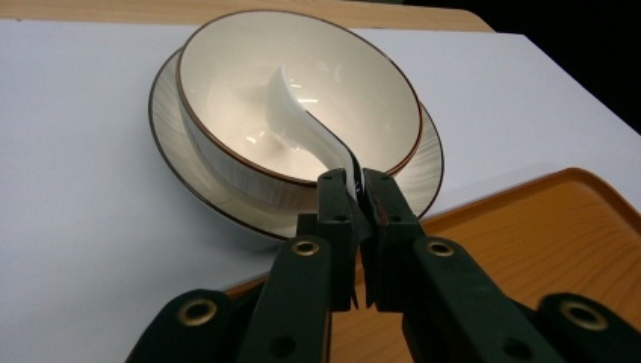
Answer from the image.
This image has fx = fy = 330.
Query: I'm trying to figure out how much farther back the surface at (141, 27) is than the surface at (266, 35). Any idea in inches? Leave out the unit.
Result: 2.8
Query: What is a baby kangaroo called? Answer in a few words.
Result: A joey
Query: How far off is the surface at (315, 136) from whoever took this picture in inches? Leave out the unit.
Result: 5.7
Query: Camera-to-white ceramic spoon at (303, 124) range in inches? Leave out the unit.
Result: 5.9
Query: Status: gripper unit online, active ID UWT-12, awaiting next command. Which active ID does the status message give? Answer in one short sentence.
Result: The active ID is UWT-12.
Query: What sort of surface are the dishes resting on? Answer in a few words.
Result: A plain white covering on a table
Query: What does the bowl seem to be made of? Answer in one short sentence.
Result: The bowl seems to be made of glazed ceramic.
Query: Camera-to-cream bowl at (250, 91) range in inches? Leave out the unit.
Result: 7.4
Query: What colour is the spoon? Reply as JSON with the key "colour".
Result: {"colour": "white"}
